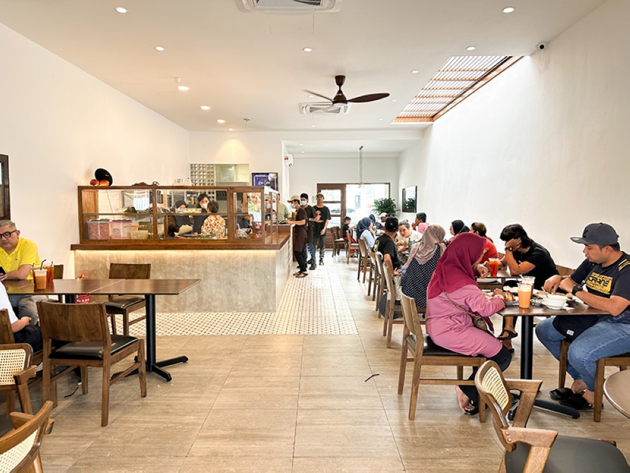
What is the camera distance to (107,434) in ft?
8.54

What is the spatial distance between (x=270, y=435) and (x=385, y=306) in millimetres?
2297

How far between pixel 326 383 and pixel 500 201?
4266 millimetres

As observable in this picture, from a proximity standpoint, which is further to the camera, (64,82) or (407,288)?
(64,82)

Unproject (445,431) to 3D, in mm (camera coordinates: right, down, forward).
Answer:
(854, 1274, 2627)

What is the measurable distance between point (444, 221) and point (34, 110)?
290 inches

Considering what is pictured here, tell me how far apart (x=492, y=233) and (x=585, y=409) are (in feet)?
12.6

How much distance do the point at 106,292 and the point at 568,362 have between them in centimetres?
357

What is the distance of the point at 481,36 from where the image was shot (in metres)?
4.50

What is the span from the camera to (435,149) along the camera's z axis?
9.23 m

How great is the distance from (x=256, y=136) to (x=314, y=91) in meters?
3.46

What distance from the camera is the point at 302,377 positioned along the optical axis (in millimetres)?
3469

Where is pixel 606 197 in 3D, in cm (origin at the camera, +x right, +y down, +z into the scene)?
(282, -38, 389)

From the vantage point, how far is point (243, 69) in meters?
5.46

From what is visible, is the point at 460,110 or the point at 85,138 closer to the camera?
the point at 85,138

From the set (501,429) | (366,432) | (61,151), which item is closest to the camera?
(501,429)

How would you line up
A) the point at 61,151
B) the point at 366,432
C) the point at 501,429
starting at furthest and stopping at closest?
the point at 61,151 → the point at 366,432 → the point at 501,429

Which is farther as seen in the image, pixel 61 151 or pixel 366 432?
pixel 61 151

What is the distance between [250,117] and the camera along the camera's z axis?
329 inches

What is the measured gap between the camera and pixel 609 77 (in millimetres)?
3832

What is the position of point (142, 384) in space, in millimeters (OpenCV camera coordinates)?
(-1339, 1144, 3113)

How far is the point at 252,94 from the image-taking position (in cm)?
670

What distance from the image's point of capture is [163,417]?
2816 millimetres
